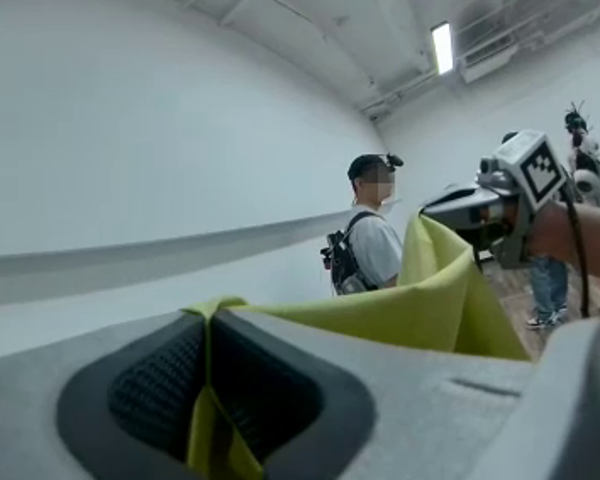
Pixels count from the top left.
| the spot at pixel (348, 102) to the spot at pixel (21, 323) depth separation | 3.06 m |
| estimated depth of the spot at pixel (27, 31) | 0.38 m |
| 3D dist the spot at pixel (272, 165) to the spot at pixel (356, 258) | 0.74 m |
| the spot at pixel (356, 204) distance to camera | 1.38 m |
| distance from camera to the spot at pixel (272, 165) | 1.53 m |
